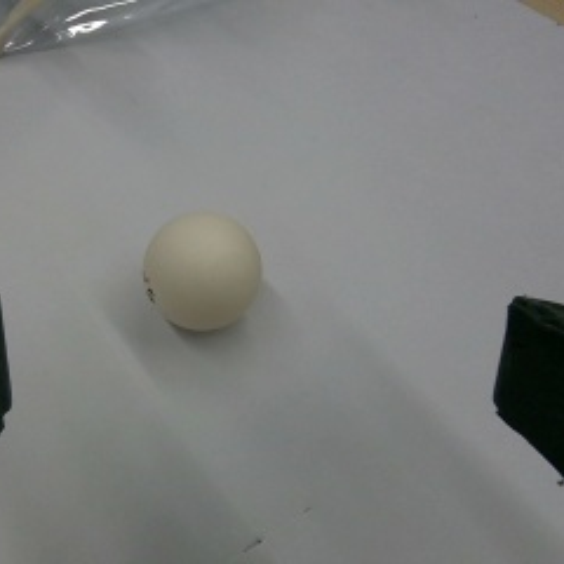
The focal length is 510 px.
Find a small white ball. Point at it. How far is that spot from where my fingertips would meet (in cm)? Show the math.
Where the fingertips would meet: at (248, 311), depth ≈ 11.2 cm
Small white ball: at (203, 271), depth ≈ 15.9 cm
Forward = object depth - fingertip depth = 15.9 - 11.2 = 4.7 cm
Right of the fingertips ≈ -1.0 cm
Down from the fingertips ≈ -1.0 cm
Straight-line distance = √(forward² + right² + down²) = √(4.7² + (-1.0)² + (-1.0)²) = 4.9 cm
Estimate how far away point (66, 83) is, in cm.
25.7
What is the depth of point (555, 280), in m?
0.214
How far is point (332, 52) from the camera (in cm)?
29.7
